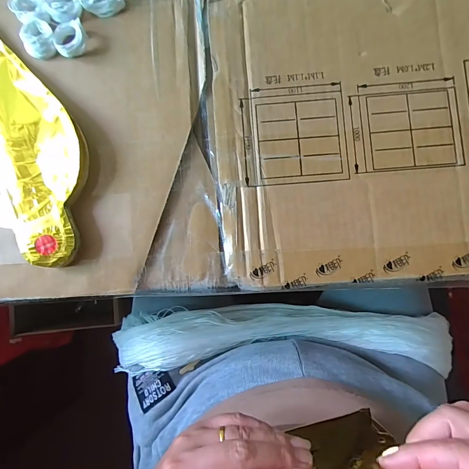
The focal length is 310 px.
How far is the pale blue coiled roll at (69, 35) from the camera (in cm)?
26.7
